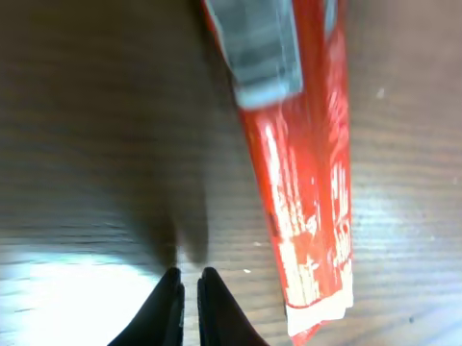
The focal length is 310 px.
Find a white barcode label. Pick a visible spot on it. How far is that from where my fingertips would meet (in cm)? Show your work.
Where the fingertips would meet: at (183, 283), depth ≈ 9.5 cm
White barcode label: at (253, 22), depth ≈ 6.0 cm
Ahead = object depth - fingertip depth = 6.0 - 9.5 = -3.5 cm
Right of the fingertips ≈ 1.4 cm
Down from the fingertips ≈ -6.3 cm
Straight-line distance = √(ahead² + right² + down²) = √((-3.5)² + 1.4² + (-6.3)²) = 7.3 cm
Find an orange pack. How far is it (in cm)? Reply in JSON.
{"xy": [278, 37], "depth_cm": 6.2}
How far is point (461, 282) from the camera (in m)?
0.169
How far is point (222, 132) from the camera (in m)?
0.078
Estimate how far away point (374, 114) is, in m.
0.090
